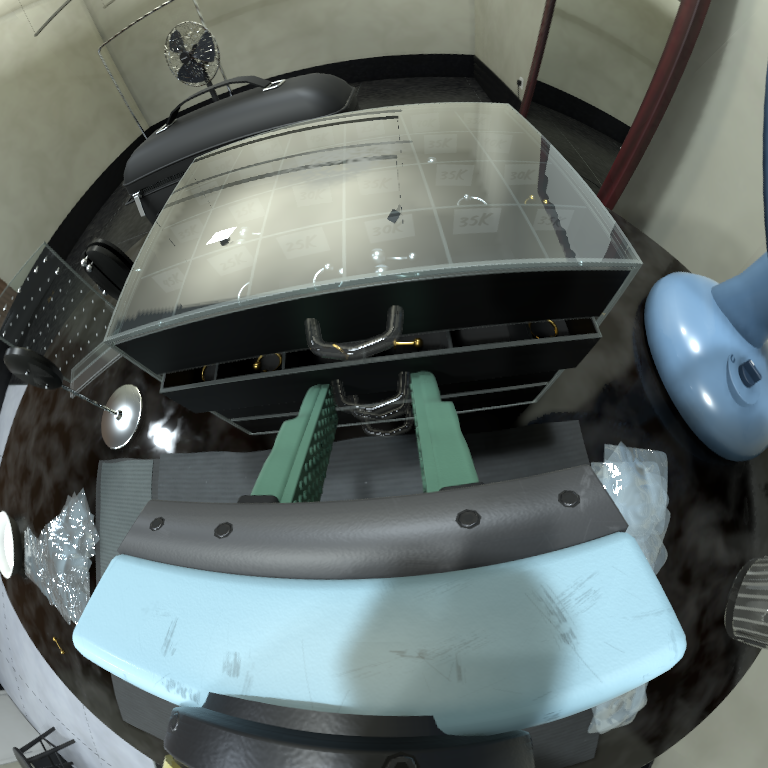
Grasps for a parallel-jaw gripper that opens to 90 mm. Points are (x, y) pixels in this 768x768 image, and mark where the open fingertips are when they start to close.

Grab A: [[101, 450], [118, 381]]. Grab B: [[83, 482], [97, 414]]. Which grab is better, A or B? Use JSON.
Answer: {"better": "A", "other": "misses"}

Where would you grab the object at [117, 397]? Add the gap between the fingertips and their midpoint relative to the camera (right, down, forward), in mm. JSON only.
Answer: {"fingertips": [[80, 410], [89, 385]], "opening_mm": 26, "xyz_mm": [-286, 13, 222]}

